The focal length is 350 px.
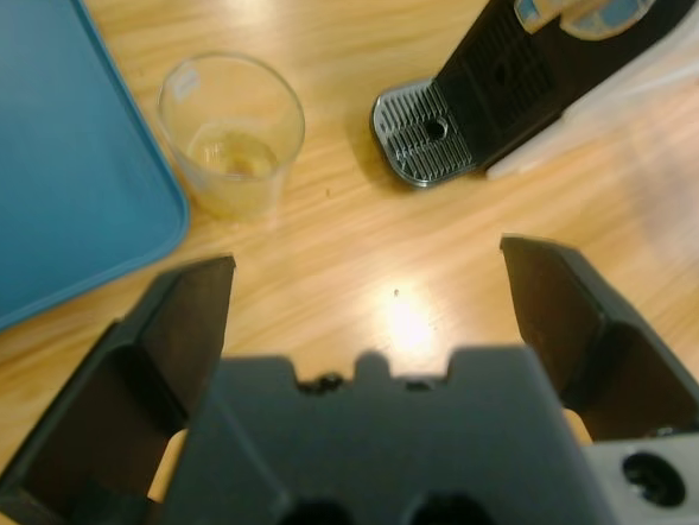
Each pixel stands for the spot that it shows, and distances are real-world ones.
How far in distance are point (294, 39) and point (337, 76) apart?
0.045 metres

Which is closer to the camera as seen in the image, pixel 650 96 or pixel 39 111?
pixel 39 111

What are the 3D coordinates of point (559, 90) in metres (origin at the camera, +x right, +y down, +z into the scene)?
(0.128, -0.105, 0.216)

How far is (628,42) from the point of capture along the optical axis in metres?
0.174

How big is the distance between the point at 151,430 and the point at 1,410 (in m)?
0.210

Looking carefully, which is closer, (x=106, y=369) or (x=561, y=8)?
(x=106, y=369)

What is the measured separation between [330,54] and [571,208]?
273mm

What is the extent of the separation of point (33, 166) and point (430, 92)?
0.290 meters

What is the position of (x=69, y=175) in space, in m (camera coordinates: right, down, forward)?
(-0.184, -0.057, 0.238)

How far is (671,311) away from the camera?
0.364m

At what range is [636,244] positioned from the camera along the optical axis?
1.206ft

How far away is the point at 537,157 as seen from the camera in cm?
30.9

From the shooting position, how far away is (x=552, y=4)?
6.72 inches

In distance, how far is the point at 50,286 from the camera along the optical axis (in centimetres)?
22.2

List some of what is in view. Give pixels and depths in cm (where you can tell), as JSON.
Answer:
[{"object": "glass", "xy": [232, 132]}, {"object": "teal tray", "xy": [44, 150], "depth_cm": 23.7}]

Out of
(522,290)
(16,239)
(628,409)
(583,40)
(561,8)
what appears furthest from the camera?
(16,239)

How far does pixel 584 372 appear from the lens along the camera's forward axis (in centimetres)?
7.5

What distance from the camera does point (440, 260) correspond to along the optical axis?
11.84 inches
